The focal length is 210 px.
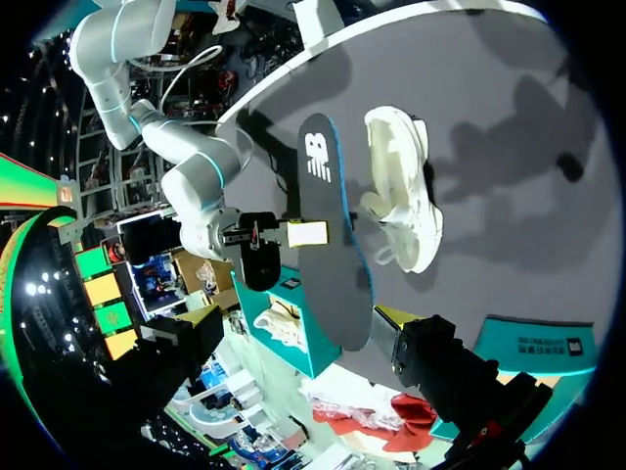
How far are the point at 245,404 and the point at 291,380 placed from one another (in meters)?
2.337

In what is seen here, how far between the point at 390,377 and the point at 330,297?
520 mm

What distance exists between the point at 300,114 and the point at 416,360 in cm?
55.9

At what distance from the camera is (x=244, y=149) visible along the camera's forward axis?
2.331ft

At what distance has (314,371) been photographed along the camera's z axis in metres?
0.515

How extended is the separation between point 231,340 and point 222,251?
540.2 centimetres

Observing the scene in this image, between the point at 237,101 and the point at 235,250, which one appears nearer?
the point at 235,250

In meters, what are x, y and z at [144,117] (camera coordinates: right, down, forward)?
(-0.430, -0.311, 0.364)

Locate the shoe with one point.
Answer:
[401, 187]

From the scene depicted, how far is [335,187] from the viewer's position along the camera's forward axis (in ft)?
0.626

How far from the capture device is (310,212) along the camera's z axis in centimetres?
22.1

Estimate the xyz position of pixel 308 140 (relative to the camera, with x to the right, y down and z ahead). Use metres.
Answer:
(0.004, -0.101, 0.210)

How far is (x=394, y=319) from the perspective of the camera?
8.8 centimetres

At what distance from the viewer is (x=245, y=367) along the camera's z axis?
4583 millimetres

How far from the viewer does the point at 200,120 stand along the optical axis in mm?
1996

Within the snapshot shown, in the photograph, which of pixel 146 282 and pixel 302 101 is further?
pixel 146 282

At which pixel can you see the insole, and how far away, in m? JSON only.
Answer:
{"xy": [333, 274], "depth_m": 0.206}

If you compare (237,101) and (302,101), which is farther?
(237,101)

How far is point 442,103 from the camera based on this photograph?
249 millimetres
